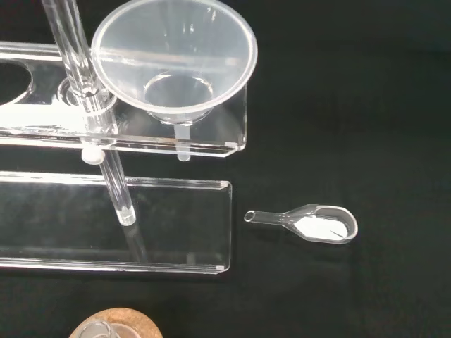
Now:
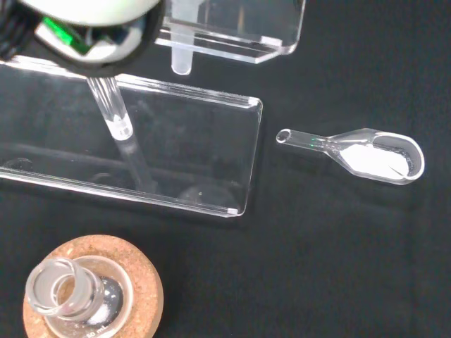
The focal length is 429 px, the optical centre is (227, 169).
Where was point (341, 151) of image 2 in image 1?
[295, 223]
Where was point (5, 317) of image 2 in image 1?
out of view
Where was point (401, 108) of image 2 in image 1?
[335, 186]
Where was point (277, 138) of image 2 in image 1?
[245, 218]
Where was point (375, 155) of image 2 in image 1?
[319, 224]
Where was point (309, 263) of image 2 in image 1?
[280, 314]
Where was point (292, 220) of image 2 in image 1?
[264, 281]
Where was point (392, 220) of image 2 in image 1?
[340, 272]
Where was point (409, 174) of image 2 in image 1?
[347, 235]
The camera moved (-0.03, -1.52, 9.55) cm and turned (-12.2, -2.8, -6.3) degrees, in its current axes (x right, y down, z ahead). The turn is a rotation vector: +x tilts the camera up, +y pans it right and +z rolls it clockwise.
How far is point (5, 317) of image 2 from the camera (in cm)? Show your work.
In image 1: out of view, so can't triangulate
Depth ≈ 27.3 cm
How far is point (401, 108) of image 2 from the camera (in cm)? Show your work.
In image 1: (335, 186)
Lens distortion: small
Without the rotation = (335, 186) rotated by (12.2, 2.8, 6.3) degrees = (362, 107)
Parallax in x = 362 - 401 = -39 px
Pixels from centre = 362 - 227 = 135 px
Depth = (focal length * move right - pixels from centre * move ahead) / parallax = (429 * (-0.03) - 135 * 9.55) / (-39) = (-12.87 - 1289.25) / (-39) = -1302.12 / (-39) = 33.4 cm
